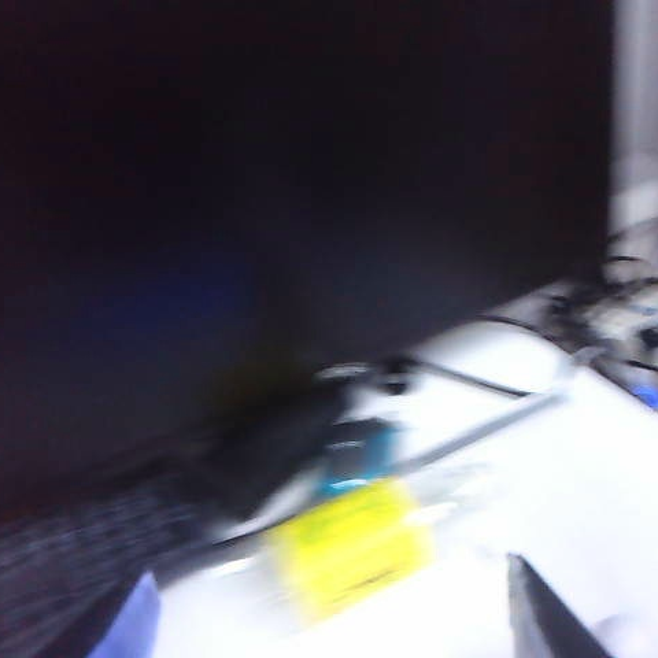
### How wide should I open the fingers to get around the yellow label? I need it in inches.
It measures about 3.3 inches.

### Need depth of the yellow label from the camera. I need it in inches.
I'd say 15.0 inches.

